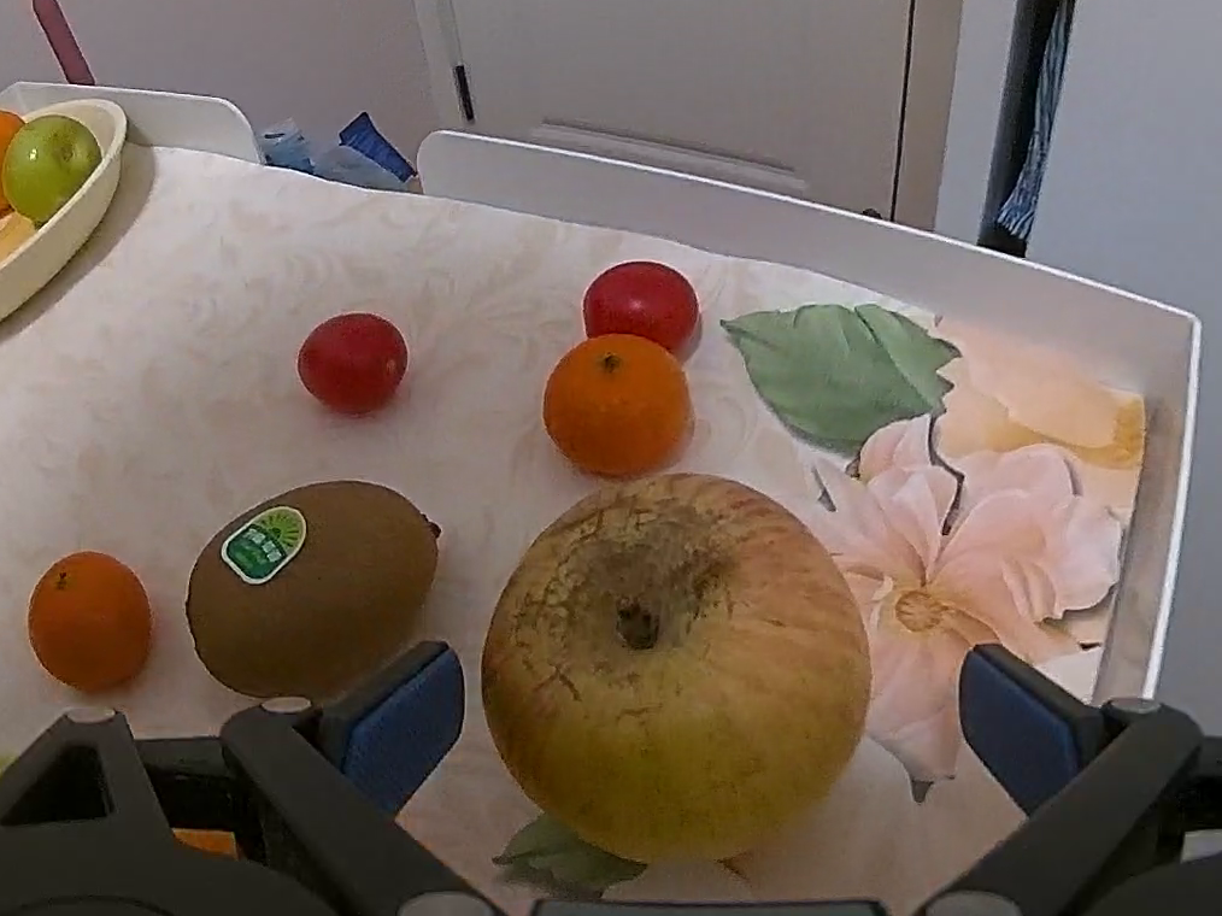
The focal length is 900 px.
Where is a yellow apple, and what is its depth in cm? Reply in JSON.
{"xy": [677, 646], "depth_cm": 14.3}
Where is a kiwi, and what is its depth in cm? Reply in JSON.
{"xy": [309, 592], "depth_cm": 18.2}
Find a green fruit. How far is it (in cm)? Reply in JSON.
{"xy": [54, 151], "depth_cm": 32.5}
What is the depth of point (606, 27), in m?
1.25
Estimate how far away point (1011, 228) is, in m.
0.33
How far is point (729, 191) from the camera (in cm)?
26.7
